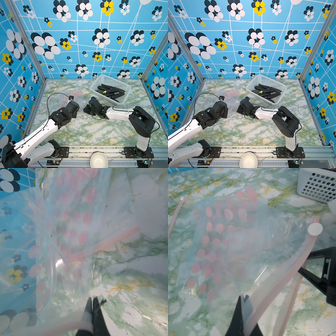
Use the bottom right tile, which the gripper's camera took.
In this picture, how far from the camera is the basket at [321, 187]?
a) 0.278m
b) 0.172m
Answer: a)
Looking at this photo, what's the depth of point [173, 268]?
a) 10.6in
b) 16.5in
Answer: a)
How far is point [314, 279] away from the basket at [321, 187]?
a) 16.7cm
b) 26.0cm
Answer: b)
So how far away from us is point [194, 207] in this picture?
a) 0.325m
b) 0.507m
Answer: a)
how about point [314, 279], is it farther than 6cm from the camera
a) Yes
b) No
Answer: a)
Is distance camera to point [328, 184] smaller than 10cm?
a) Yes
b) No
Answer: b)
